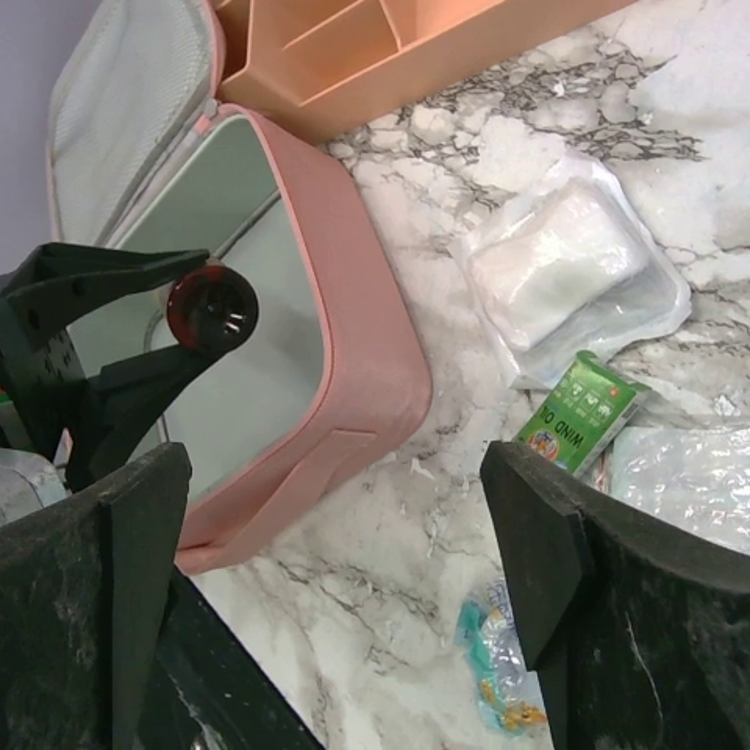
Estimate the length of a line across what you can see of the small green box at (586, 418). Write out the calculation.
Real size ≈ 3.3 cm
Edge pixels: (552, 392), (613, 438)
Size in the image = sqrt((613 - 552)^2 + (438 - 392)^2) = 76 px
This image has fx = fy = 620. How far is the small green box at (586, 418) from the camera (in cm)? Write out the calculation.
Depth = focal length * real size / size in the image = 620 * 3.3 / 76 = 26.9 cm
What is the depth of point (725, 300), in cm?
26.5
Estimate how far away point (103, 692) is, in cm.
9.8
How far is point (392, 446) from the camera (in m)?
0.358
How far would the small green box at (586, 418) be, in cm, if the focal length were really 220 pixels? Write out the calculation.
Depth = focal length * real size / size in the image = 220 * 3.3 / 76 = 9.6 cm
